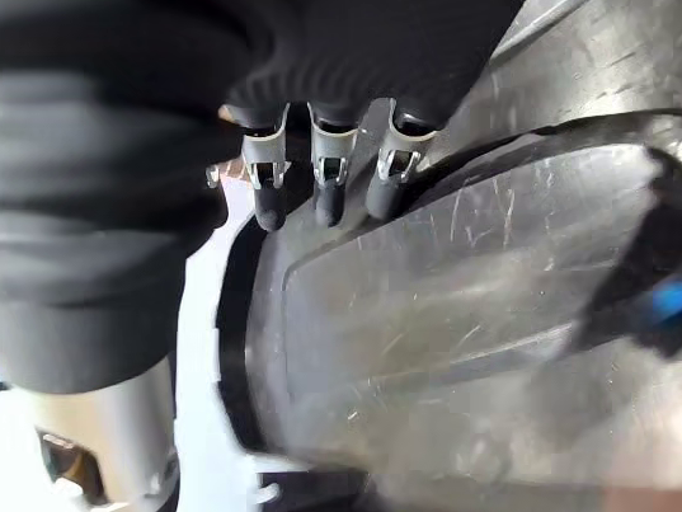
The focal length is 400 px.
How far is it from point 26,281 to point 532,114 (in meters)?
0.116

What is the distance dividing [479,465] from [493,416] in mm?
15

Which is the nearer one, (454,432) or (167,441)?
(167,441)

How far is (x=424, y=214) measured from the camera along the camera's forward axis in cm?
13.5

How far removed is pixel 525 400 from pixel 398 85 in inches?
3.24

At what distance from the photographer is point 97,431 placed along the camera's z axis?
2.39 inches

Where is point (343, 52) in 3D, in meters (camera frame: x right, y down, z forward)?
(0.000, -0.032, 0.066)

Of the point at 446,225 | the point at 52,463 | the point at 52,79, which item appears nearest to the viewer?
the point at 52,79

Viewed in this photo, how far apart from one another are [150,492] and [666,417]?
4.13 inches

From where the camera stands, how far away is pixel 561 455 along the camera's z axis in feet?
0.321

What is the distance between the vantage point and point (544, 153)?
10.8cm

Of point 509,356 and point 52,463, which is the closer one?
point 52,463

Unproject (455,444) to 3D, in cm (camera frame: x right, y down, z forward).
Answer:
(3.4, 5.5, 11.7)

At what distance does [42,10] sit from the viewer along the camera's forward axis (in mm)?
35

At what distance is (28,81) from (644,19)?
0.115 metres

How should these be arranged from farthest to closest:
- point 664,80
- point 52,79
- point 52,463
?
point 664,80 → point 52,463 → point 52,79

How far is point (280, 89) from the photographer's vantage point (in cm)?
7.4

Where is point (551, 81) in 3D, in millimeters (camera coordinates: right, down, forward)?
(52, -43, 108)

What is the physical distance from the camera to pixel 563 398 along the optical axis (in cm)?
9.9

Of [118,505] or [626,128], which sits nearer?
[118,505]

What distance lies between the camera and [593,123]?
0.101 meters

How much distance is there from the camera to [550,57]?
0.357ft
